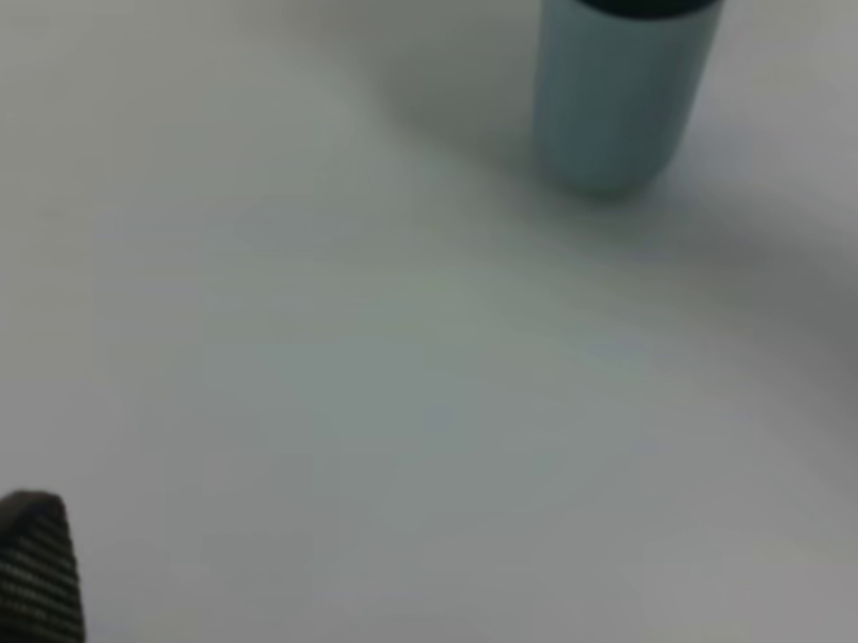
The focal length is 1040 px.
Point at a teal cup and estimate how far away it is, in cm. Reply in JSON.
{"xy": [631, 50], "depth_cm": 36.3}
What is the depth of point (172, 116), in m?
0.456
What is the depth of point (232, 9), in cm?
50.2
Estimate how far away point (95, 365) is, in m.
0.372
